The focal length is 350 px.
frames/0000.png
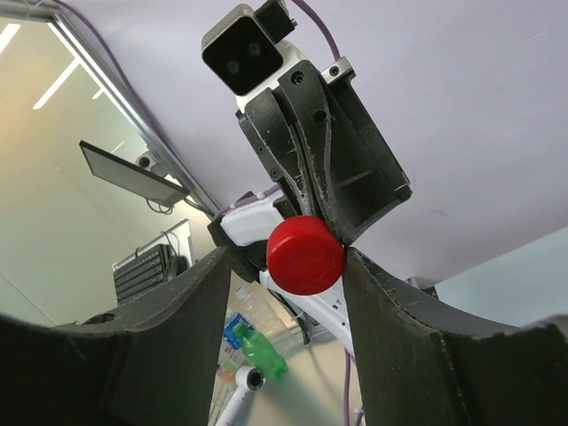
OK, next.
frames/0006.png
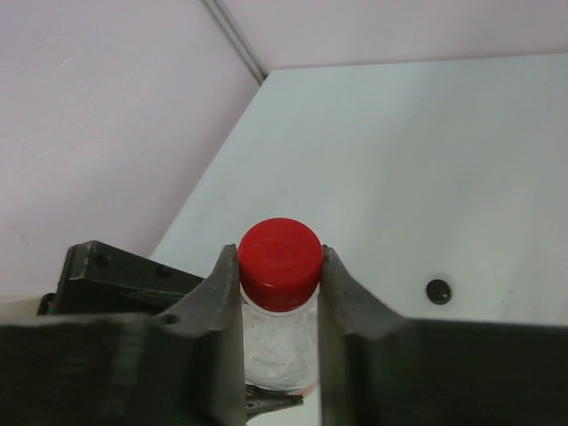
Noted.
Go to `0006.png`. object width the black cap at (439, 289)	0.028 meters
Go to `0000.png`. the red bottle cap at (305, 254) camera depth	0.134 meters
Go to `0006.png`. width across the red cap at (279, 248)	0.028 meters
